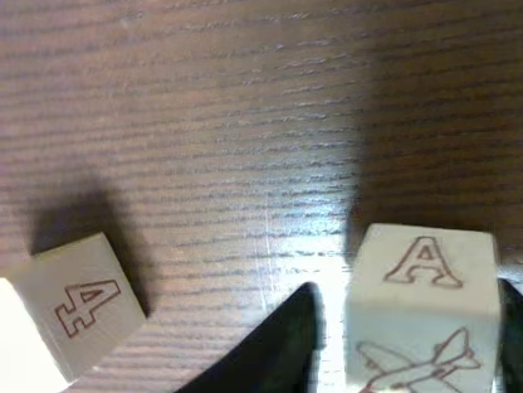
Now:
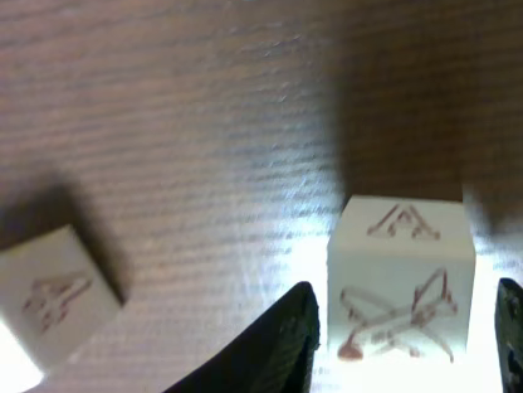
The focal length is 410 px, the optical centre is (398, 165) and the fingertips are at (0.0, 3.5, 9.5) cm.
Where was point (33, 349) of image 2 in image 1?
[60, 355]
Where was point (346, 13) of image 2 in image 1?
[393, 32]
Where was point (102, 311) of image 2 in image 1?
[127, 321]
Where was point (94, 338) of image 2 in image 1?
[117, 348]
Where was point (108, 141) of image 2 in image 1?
[149, 149]
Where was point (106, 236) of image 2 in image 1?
[138, 243]
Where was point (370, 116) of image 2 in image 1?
[409, 135]
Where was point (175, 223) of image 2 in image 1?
[206, 234]
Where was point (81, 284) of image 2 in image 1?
[110, 291]
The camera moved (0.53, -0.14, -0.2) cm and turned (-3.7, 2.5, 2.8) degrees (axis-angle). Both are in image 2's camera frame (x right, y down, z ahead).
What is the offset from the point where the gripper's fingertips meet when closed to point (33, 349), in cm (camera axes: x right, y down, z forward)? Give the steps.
Match in image 1: (60, 355)
Lens distortion: small
With the camera's turn undone = (60, 355) rotated by (3.7, -2.5, -2.8) degrees = (49, 347)
Parallax in x = 49 - 33 = 16 px
Pixels from centre = 49 - 398 = -349 px
Depth = (focal length * move right - pixels from centre * move ahead) / parallax = (410 * 0.53 - (-349) * (-0.2)) / 16 = (217.3 - 69.8) / 16 = 147.5 / 16 = 9.2 cm
Right of the camera = (x - centre x) * depth / focal length = (33 - 398) * 9.2 / 410 = -8.2 cm
Down from the camera = (y - centre y) * depth / focal length = (349 - 165) * 9.2 / 410 = 4.1 cm
From the fingertips = (right, down, depth) - fingertips = (-8.2, 4.1, 9.2) - (0.0, 3.5, 9.5) = (-8.2, 0.6, -0.3) cm
If I closed now, would that point be between the fingertips? no
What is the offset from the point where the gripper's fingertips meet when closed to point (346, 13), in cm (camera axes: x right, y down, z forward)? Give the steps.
Match in image 1: (393, 32)
Lens distortion: small
With the camera's turn undone = (393, 32) rotated by (3.7, -2.5, -2.8) degrees = (367, 3)
Parallax in x = 367 - 346 = 21 px
Pixels from centre = 367 - 398 = -31 px
Depth = (focal length * move right - pixels from centre * move ahead) / parallax = (410 * 0.53 - (-31) * (-0.2)) / 21 = (217.3 - 6.2) / 21 = 211.1 / 21 = 10.1 cm
Right of the camera = (x - centre x) * depth / focal length = (346 - 398) * 10.1 / 410 = -1.3 cm
Down from the camera = (y - centre y) * depth / focal length = (13 - 165) * 10.1 / 410 = -3.7 cm
From the fingertips = (right, down, depth) - fingertips = (-1.3, -3.7, 10.1) - (0.0, 3.5, 9.5) = (-1.3, -7.2, 0.6) cm
If I closed now, would that point be between the fingertips? no
